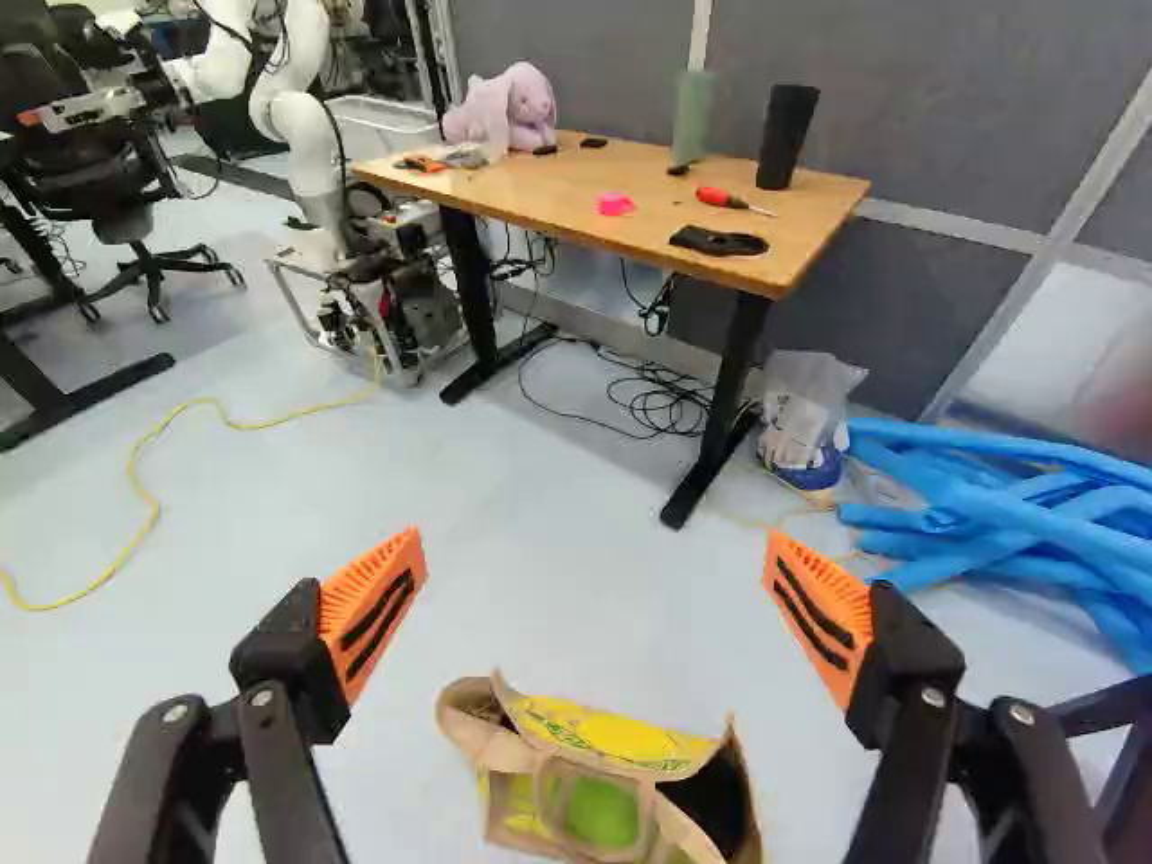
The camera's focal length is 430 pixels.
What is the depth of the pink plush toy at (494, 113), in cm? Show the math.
Actual size ≈ 25.7 cm
Edges: (444, 126), (552, 99)
Size in the image = sqrt((552 - 444)^2 + (126 - 99)^2) = 111 px
Distance = focal length * actual size / size in the image = 430 * 25.7 / 111 = 99.6 cm
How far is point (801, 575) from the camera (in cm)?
11.4
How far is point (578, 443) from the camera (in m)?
1.356
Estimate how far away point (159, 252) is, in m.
2.232
